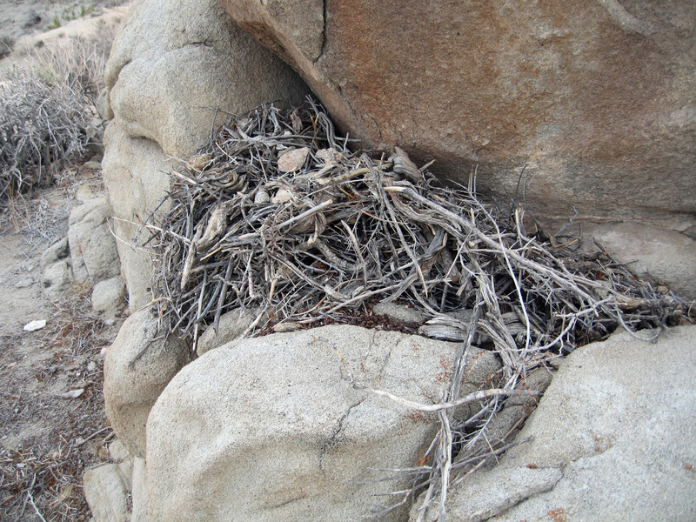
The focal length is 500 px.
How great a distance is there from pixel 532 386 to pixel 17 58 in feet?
34.5

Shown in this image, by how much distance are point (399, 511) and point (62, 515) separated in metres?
2.29

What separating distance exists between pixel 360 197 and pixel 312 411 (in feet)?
3.39

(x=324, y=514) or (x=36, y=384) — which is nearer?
(x=324, y=514)

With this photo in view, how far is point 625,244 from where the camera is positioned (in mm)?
2344

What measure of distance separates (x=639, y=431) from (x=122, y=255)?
11.6 ft

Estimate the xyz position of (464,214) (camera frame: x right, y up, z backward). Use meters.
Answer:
(0.56, 0.22, -2.39)

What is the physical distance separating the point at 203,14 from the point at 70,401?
111 inches

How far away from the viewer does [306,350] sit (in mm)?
2000

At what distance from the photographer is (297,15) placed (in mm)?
2287

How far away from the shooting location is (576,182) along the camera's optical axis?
2320mm

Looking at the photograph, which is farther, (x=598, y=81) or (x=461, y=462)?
(x=598, y=81)

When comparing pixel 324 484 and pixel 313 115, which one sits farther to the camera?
pixel 313 115

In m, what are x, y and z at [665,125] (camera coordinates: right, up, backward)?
(1.30, 0.55, -2.04)

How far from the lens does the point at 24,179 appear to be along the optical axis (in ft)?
17.9

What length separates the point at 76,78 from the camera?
20.5 feet

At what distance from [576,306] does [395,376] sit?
2.69 ft

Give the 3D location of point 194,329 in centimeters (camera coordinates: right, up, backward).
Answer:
(-76, -34, -246)

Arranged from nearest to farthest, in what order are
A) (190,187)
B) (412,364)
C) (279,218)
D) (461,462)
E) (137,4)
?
1. (461,462)
2. (412,364)
3. (279,218)
4. (190,187)
5. (137,4)

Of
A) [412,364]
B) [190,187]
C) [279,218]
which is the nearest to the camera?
[412,364]

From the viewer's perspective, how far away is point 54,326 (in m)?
4.12

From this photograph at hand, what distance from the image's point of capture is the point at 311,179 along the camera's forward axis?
2467mm

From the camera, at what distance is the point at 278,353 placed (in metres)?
1.99
